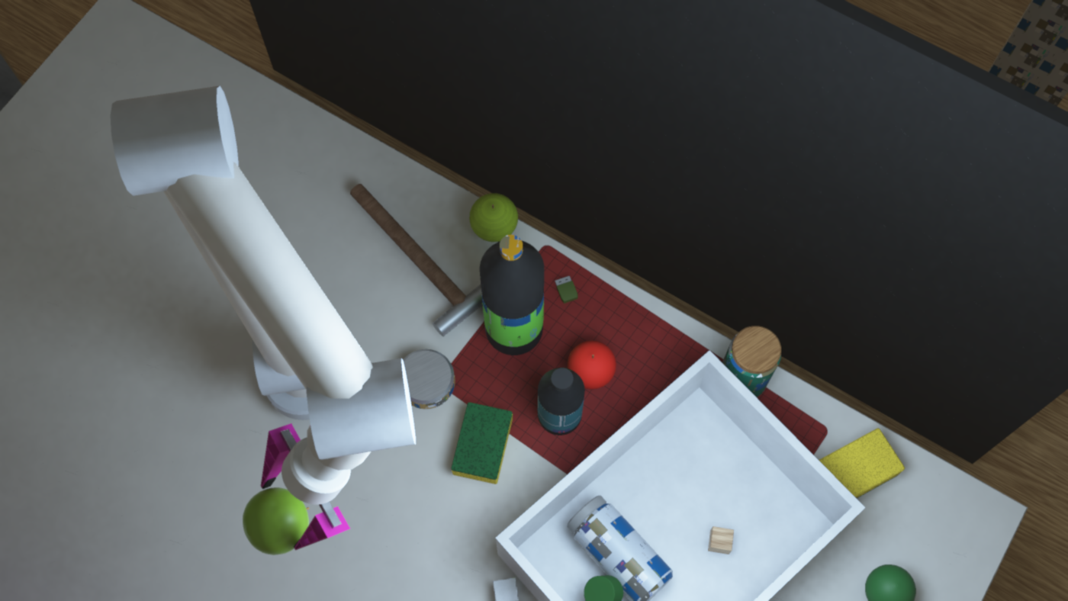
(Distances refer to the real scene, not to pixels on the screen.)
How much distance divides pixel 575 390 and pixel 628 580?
0.268 m

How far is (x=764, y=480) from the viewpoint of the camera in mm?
1887

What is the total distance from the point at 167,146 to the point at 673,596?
0.999 m

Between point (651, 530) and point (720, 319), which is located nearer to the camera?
point (651, 530)

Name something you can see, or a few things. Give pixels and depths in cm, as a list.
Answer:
- bottle (560, 401): 179.1 cm
- plug (566, 289): 198.8 cm

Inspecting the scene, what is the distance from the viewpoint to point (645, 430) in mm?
1882

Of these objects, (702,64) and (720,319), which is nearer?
(702,64)

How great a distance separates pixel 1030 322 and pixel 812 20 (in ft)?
2.143

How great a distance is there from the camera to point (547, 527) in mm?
1862

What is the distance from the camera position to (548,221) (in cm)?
275.0

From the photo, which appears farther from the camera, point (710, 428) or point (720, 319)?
point (720, 319)

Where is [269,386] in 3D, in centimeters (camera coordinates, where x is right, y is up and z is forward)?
(-36.8, -11.9, 180.8)

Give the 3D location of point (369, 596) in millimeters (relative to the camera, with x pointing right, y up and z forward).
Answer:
(-231, -417, 1829)

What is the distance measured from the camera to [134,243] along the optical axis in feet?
6.648

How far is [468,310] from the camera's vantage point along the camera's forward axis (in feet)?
6.438

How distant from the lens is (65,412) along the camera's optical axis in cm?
192.6

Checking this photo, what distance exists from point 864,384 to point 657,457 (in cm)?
79.6

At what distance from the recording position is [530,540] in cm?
185.5
